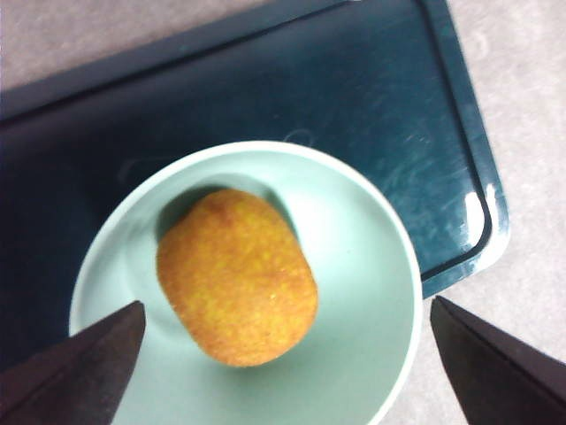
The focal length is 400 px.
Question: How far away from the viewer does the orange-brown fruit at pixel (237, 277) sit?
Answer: Measured from the camera, the orange-brown fruit at pixel (237, 277) is 14.3 cm away.

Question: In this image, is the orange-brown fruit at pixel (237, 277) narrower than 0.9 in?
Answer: No.

